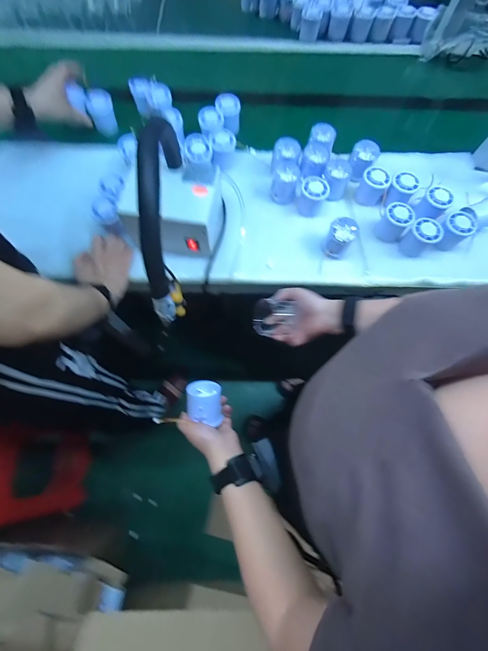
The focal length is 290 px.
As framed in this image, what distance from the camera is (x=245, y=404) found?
1.196 meters

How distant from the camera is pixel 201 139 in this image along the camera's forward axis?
1.945 ft

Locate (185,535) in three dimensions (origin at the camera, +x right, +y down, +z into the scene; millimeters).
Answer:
(-222, 795, 1080)

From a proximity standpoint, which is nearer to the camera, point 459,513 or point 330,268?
point 459,513

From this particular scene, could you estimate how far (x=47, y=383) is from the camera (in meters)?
0.508

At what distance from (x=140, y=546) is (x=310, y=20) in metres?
1.768

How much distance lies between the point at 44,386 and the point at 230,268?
39.9 cm

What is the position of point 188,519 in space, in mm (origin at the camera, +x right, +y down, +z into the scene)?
(-215, 749, 1105)

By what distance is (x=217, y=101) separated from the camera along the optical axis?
0.666 m

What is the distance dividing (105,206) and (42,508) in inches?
37.61

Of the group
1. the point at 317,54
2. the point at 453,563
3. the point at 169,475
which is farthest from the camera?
the point at 169,475

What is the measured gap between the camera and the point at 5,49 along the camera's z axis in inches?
31.90

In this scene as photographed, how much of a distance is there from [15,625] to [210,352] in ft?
2.887

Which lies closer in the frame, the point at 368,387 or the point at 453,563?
the point at 453,563

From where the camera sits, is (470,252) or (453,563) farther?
(470,252)

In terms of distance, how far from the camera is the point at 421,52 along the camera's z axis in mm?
829

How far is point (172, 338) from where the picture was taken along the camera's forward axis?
1161 mm

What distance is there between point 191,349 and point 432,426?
1.100 metres

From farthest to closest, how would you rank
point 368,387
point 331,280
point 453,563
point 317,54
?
point 317,54, point 331,280, point 368,387, point 453,563

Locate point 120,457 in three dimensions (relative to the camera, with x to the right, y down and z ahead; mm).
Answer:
(-480, 512, 1111)

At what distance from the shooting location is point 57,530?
3.153 feet

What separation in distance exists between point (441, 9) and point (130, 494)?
1.818m

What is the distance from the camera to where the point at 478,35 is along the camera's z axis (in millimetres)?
766
